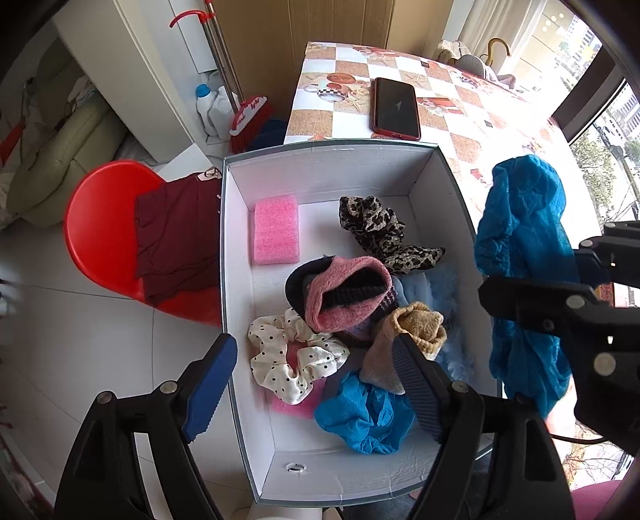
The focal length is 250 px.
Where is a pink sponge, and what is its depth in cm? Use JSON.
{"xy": [277, 230], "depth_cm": 25.4}
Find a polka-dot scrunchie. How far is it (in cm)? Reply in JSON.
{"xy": [292, 360], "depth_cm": 19.8}
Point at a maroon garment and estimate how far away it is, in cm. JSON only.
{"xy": [176, 236], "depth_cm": 53.2}
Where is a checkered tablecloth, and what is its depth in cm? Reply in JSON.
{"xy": [460, 120], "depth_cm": 32.8}
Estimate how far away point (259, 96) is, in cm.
75.9
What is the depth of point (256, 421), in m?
0.179
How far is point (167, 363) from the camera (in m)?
0.786
